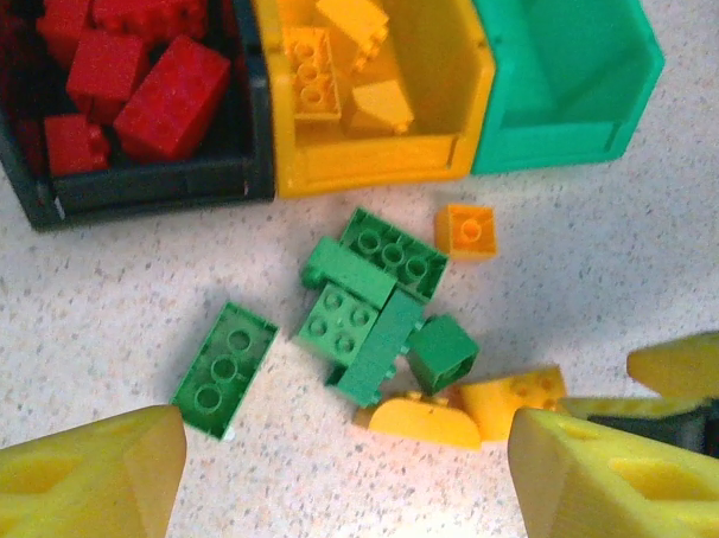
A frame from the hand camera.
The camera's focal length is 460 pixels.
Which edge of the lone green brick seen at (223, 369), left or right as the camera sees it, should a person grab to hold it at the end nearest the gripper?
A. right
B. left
A
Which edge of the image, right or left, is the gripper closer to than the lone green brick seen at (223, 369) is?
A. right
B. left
A
